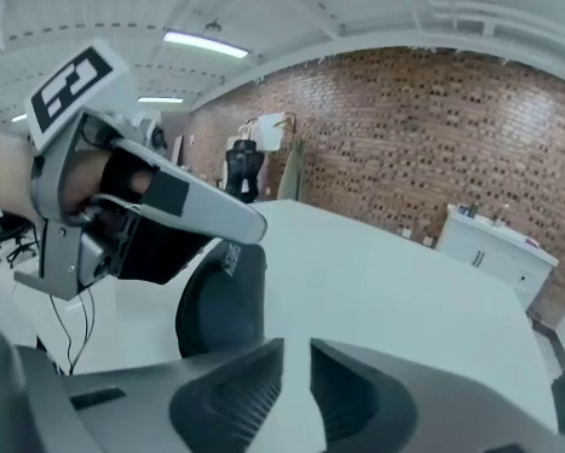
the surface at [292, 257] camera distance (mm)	334
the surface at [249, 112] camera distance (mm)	3250
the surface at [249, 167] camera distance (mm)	2294
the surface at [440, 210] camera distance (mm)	1469
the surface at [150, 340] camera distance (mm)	160
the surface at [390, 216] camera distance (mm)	1869
